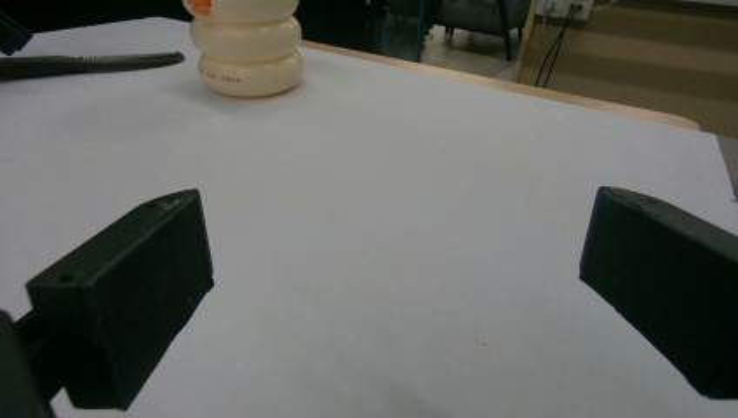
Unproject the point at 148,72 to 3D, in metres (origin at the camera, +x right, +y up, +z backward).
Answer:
(-0.248, 0.156, -0.425)

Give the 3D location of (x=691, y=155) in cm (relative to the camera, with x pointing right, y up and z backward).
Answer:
(25.6, 4.3, -29.6)

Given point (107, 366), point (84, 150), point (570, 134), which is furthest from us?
point (570, 134)

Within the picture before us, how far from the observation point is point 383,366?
143 millimetres

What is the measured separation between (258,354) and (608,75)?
4.913 feet

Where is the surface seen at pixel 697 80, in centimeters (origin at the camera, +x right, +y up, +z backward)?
(100.1, 39.2, -114.1)

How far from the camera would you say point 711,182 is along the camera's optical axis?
0.264 m

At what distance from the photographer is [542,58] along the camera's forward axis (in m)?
1.366

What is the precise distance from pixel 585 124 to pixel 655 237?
309 millimetres

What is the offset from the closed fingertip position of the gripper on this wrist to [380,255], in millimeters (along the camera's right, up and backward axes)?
(-3, -15, -81)

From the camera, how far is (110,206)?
22.1cm

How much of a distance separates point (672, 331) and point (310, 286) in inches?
5.29

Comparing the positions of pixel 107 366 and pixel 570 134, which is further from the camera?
pixel 570 134

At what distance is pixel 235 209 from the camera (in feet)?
0.729

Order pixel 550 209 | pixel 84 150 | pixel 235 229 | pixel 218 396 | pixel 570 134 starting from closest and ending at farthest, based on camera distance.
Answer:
pixel 218 396 < pixel 235 229 < pixel 550 209 < pixel 84 150 < pixel 570 134

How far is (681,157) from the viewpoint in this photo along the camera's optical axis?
0.955ft

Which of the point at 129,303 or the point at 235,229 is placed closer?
the point at 129,303

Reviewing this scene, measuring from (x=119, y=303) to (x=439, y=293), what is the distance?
13.6cm

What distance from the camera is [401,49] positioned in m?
1.906

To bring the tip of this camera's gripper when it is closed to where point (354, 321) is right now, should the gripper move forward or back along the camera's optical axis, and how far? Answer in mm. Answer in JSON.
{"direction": "forward", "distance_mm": 47}

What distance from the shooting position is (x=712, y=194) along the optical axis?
0.824ft

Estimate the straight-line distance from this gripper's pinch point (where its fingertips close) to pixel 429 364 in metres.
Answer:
0.061

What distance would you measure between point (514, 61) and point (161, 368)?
3.439m

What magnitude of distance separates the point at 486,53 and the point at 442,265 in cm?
351.5

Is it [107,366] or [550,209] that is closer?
[107,366]

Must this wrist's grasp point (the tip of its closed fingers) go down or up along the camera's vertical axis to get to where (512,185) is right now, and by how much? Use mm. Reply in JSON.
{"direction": "up", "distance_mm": 25}

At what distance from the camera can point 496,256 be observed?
0.635ft
